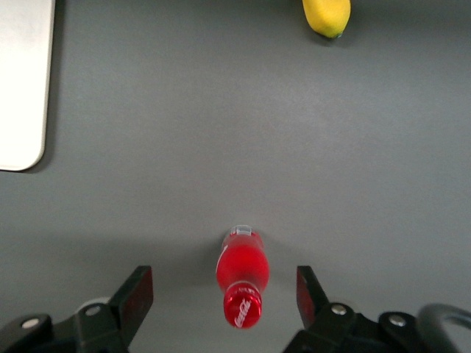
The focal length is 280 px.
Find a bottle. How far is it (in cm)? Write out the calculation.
Pixel: (243, 268)
Edges: (216, 277), (268, 277)
Size in pixels = 268 − 216 = 52 px
Physical size ≈ 4.8 cm
Distance from the camera = focal length × physical size ÷ size in pixels = 280 × 4.8 ÷ 52 = 25.8 cm
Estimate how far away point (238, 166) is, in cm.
37.8
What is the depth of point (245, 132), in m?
0.38
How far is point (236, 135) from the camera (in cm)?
37.8
